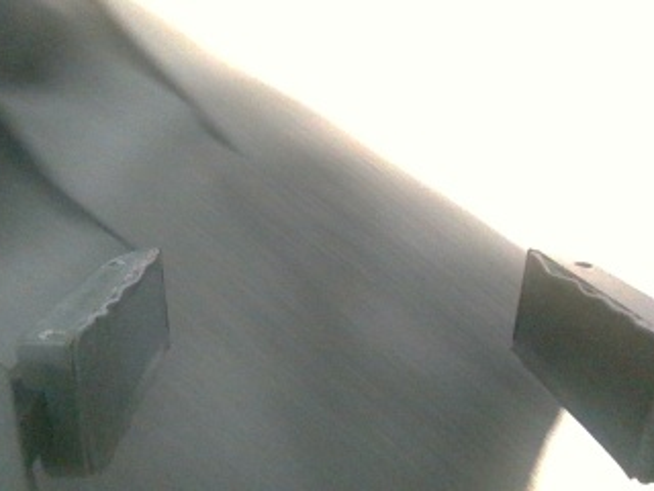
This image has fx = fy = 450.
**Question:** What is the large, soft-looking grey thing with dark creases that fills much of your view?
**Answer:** Grey fabric

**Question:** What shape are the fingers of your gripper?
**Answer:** They are blocky and roughly rectangular, each with a wavy edge.

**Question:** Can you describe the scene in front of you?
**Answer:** A large piece of grey fabric, with some dark folds at the upper left, stretches across much of my view. My two gripper fingers are open at the left and right sides. The area at the upper right is so bright that it looks almost plain white.

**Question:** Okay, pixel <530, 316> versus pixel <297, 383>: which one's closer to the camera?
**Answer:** pixel <530, 316>

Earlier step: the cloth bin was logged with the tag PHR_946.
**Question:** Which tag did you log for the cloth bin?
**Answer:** PHR_946

